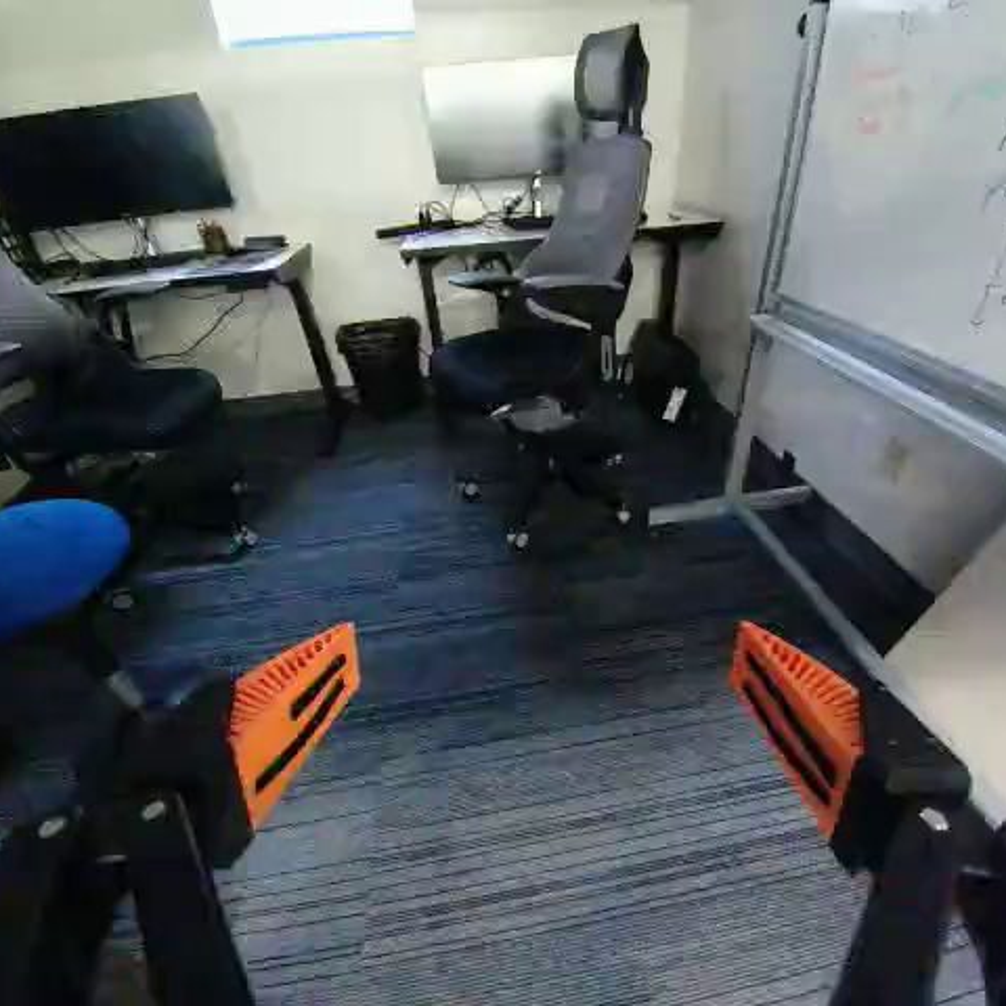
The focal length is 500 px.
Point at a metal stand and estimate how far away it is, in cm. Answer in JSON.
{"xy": [990, 418], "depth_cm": 72.9}
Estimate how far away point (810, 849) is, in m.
0.902
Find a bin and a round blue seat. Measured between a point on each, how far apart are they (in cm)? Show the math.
Bin: at (382, 365), depth ≈ 230.4 cm
Round blue seat: at (19, 569), depth ≈ 78.7 cm
Gap across the image ≈ 80.3 cm
Depth gap = 230.4 - 78.7 = 151.7 cm
Total distance = √(gap across the image² + depth gap²) = √(80.3² + 151.7²) = 171.6 cm
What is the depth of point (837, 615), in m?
1.200
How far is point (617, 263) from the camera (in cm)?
133.1
